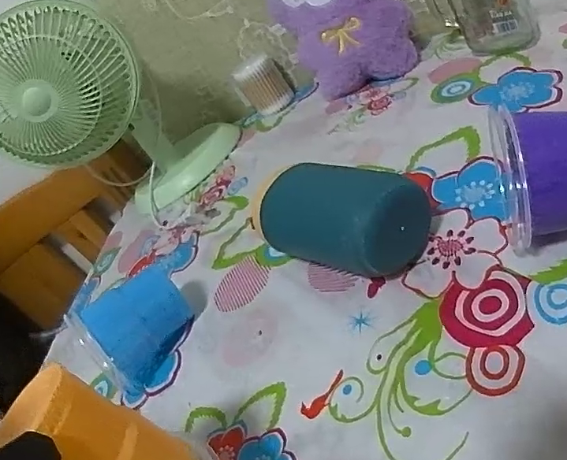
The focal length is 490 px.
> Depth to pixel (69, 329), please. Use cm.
51.5 cm from the camera.
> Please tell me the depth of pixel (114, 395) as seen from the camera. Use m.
Around 0.358 m.
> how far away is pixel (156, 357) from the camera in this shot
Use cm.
The camera is 35.2 cm from pixel (156, 357).
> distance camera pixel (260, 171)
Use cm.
About 51.4 cm from the camera.
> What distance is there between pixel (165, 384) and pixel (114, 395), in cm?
Close to 6.4 cm.
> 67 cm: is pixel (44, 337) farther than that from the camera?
Yes.
